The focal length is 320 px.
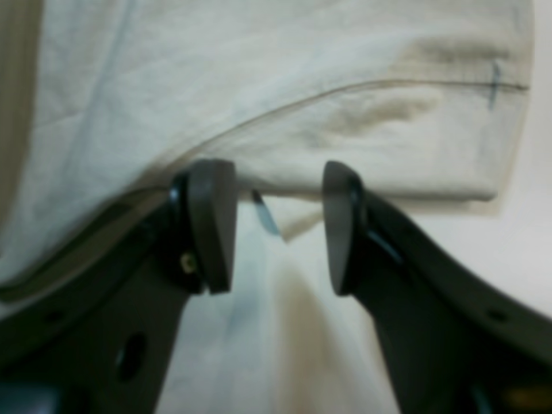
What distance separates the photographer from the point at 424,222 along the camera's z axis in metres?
0.153

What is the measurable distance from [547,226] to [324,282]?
11.0 centimetres

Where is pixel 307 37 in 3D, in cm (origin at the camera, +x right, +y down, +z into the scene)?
(1.6, -8.7, 16.2)

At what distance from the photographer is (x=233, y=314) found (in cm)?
15.5

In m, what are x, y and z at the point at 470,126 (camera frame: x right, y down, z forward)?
(0.095, -0.039, 0.153)

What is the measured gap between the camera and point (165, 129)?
159 mm

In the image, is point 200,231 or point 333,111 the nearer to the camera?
point 200,231

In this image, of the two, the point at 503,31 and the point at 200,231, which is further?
the point at 503,31

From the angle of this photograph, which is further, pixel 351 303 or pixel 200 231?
pixel 351 303

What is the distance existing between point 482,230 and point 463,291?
0.113 m

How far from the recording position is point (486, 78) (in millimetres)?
155

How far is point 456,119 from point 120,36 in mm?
180

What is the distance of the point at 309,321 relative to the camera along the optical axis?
6.05 inches

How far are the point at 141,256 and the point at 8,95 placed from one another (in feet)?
0.579

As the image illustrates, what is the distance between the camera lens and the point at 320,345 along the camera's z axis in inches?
6.01

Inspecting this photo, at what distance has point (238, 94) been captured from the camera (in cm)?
16.0

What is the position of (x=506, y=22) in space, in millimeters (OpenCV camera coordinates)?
(116, -93, 156)

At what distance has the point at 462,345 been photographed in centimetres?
5.3

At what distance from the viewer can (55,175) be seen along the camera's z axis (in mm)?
173

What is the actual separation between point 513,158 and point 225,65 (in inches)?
5.93

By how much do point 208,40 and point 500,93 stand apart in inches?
5.90
